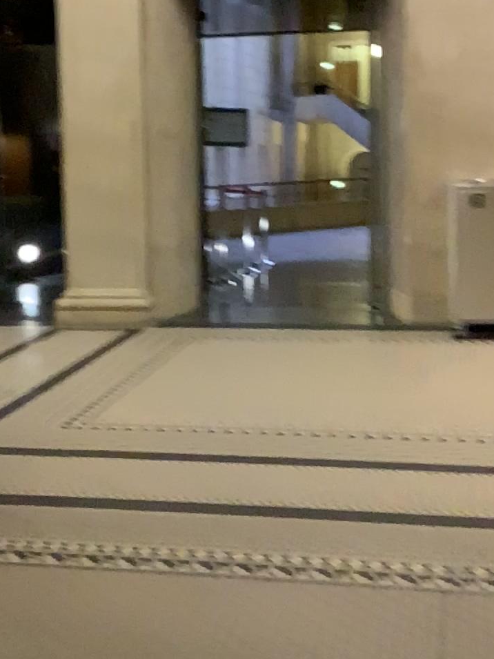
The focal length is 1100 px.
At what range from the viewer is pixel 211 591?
337 centimetres

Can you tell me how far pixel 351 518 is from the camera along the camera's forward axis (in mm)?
3982

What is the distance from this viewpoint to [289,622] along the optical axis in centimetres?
316

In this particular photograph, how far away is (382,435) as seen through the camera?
4.90m

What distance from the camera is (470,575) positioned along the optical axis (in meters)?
3.46

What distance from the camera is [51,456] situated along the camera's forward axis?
15.5ft

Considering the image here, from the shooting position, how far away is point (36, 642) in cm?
304

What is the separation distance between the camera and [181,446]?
15.9ft
